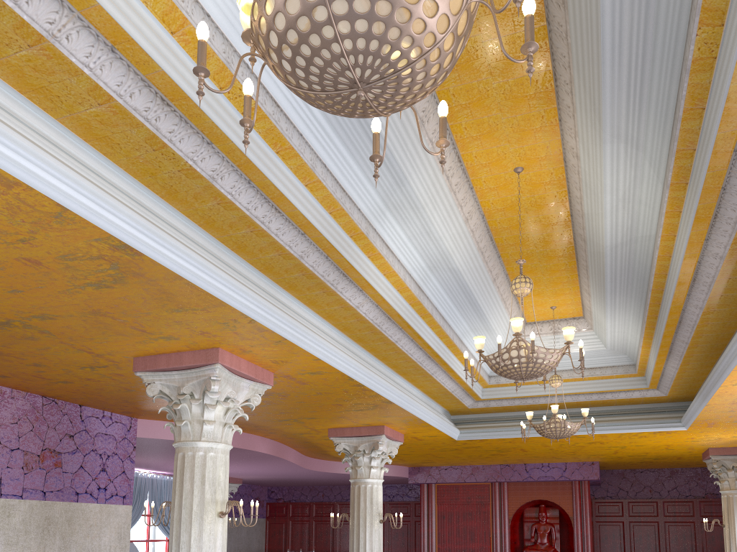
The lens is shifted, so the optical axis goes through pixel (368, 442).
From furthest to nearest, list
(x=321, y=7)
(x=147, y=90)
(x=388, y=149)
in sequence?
(x=388, y=149), (x=147, y=90), (x=321, y=7)

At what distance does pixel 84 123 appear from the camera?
3537 millimetres

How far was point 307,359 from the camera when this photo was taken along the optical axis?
639 cm

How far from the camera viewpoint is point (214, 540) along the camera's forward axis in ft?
20.4

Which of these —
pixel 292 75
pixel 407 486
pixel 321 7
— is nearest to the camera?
pixel 321 7

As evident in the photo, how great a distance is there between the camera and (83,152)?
3756 mm

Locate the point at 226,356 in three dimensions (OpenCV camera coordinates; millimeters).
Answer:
(-1403, -844, 6085)

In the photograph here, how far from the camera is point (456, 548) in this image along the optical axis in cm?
1680

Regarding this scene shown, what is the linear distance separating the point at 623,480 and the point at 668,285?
11956mm

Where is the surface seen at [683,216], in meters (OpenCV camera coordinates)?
(2.58, -1.84, 5.04)

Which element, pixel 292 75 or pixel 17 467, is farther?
pixel 17 467

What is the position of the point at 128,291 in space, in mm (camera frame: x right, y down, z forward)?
(-1783, -1116, 4579)

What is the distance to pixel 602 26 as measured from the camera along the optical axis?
3629mm

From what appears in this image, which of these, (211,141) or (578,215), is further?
(578,215)

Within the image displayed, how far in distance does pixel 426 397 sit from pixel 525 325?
2050 millimetres

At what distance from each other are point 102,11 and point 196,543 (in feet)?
14.6

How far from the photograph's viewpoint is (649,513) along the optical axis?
666 inches

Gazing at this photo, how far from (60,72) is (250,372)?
140 inches

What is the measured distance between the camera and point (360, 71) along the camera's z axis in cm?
188

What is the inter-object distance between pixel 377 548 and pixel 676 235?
6.81 metres

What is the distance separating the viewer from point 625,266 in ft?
22.5

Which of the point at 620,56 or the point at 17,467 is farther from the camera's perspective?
the point at 17,467

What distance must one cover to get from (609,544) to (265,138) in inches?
622
